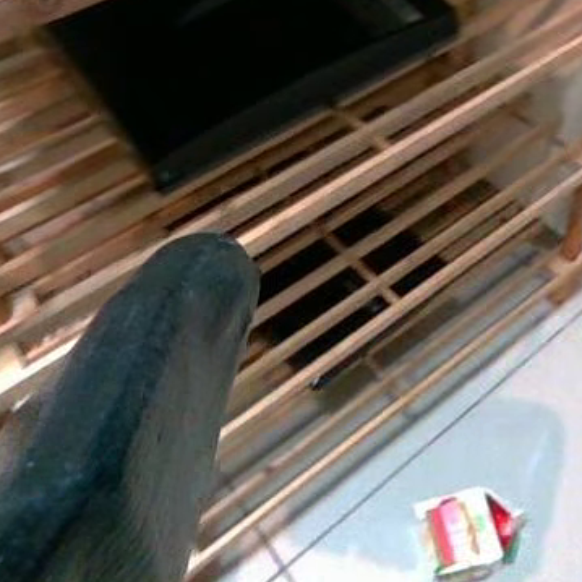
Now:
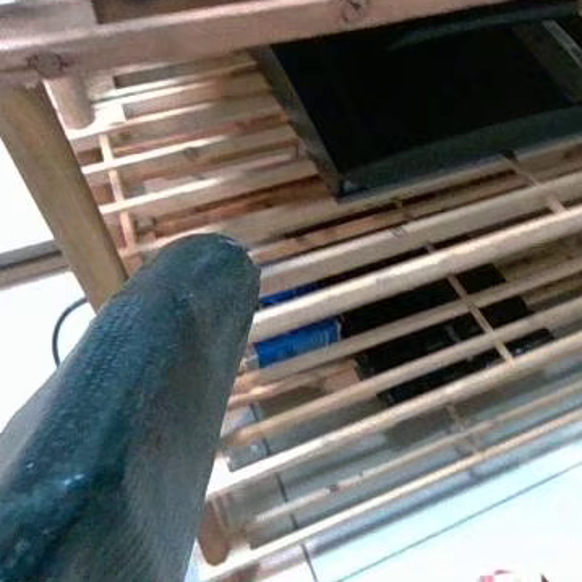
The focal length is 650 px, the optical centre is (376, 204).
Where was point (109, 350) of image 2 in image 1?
on the gripper
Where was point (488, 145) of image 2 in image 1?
[301, 100]
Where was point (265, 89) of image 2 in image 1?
[70, 92]
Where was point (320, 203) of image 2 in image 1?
[146, 198]
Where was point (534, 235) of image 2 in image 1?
[364, 179]
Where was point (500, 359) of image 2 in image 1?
[392, 302]
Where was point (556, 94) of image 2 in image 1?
[361, 32]
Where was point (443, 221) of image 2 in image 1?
[269, 187]
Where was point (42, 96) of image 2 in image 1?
out of view
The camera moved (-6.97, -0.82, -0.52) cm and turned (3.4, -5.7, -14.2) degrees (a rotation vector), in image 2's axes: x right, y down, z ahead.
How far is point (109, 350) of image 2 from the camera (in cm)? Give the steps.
Match in image 1: it moves with the camera, so can't triangulate
Depth by eye ~ 6.5 cm
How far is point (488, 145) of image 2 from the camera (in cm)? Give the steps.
Match in image 1: (301, 100)
Lens distortion: small
Without the rotation = (301, 100) rotated by (-3.4, 5.7, 14.2) degrees = (388, 132)
Parallax in x = 388 - 488 = -100 px
Pixels from centre = 388 - 376 = 12 px
Depth = (focal length * move right - pixels from centre * move ahead) / parallax = (650 * (-6.97) - 12 * (-0.52)) / (-100) = (-4530.5 - (-6.24)) / (-100) = -4524.26 / (-100) = 45.2 cm
